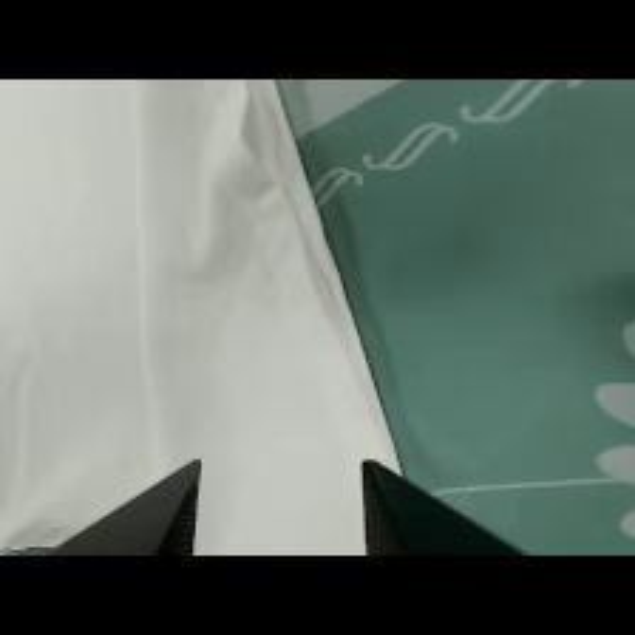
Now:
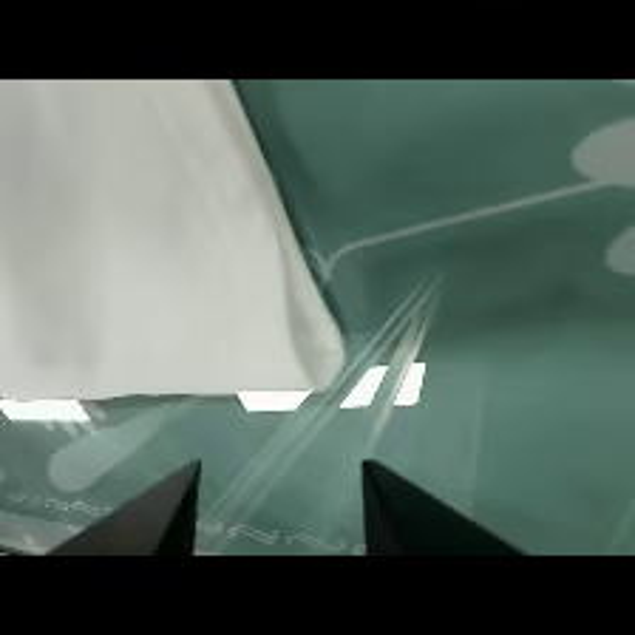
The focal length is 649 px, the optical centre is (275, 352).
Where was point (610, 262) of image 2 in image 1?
[622, 520]
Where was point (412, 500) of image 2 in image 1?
on the gripper
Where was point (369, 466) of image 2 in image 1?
on the gripper
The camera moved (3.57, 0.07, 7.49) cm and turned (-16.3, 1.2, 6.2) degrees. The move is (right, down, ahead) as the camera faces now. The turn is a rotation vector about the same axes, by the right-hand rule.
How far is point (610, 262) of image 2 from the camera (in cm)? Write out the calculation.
Same point in image 1: (622, 520)
Lens distortion: small
With the camera's turn undone = (622, 520) rotated by (16.3, -1.2, -6.2) degrees = (602, 295)
Shift in y = 295 - 262 = 33 px
Pixels from centre = 295 - 352 = -57 px
Depth = (focal length × move down - pixels from centre × move ahead) / shift = (649 × 0.07 - (-57) × 7.49) / 33 = (45.43 - (-426.93)) / 33 = 472.36 / 33 = 14.3 cm
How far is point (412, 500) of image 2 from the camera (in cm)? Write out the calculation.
Same point in image 1: it moves with the camera, so can't triangulate
Depth ≈ 16.2 cm
